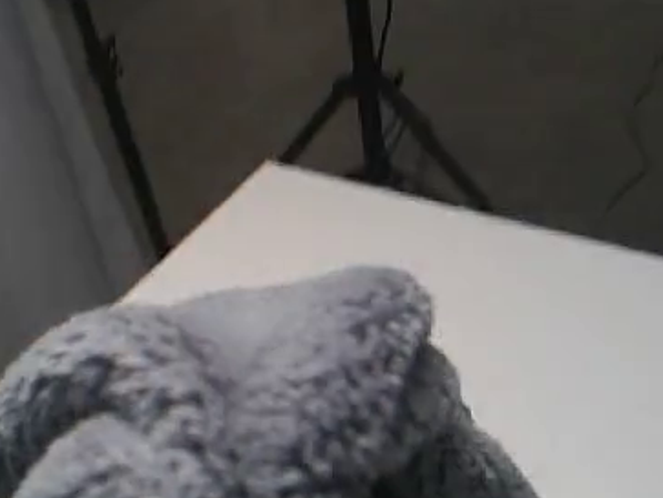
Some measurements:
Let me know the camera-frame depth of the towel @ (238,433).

0.08 meters.

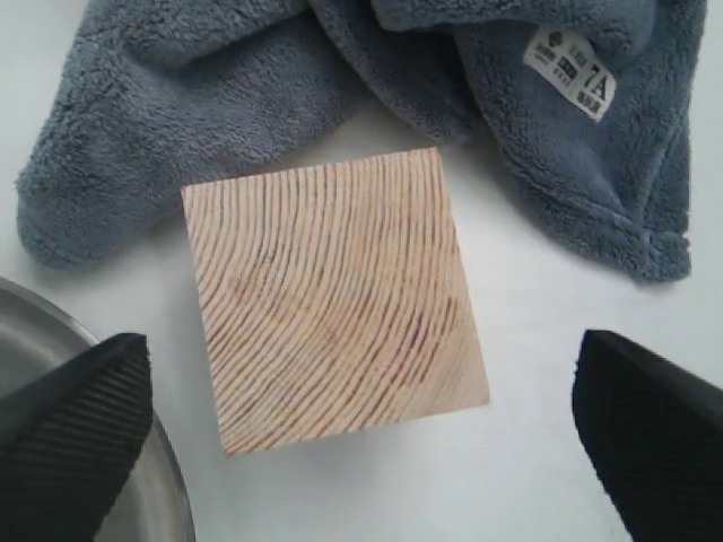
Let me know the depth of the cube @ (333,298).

0.16 meters.

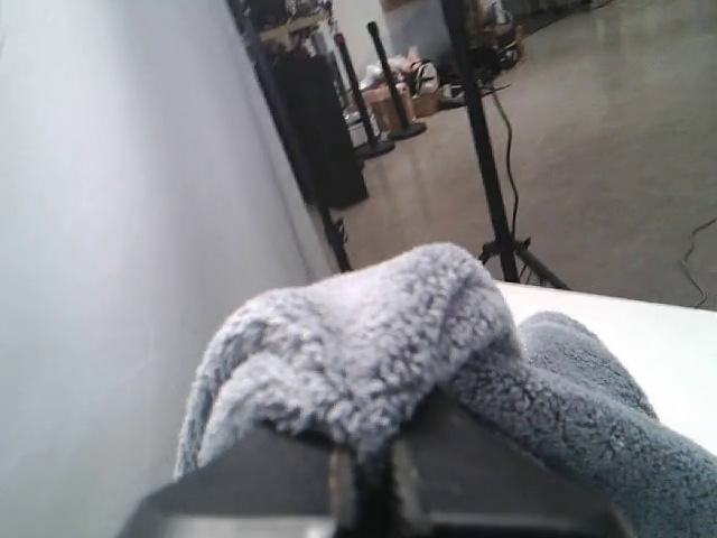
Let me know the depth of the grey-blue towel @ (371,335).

0.08 meters.

